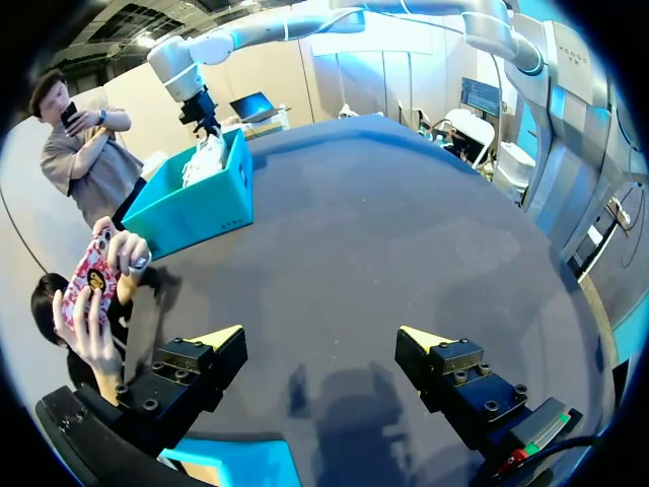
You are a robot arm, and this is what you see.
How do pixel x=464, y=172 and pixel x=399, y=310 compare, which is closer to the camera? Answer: pixel x=399, y=310
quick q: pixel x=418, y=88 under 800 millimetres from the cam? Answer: no
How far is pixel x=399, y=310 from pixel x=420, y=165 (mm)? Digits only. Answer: 440
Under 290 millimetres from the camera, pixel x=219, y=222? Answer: no
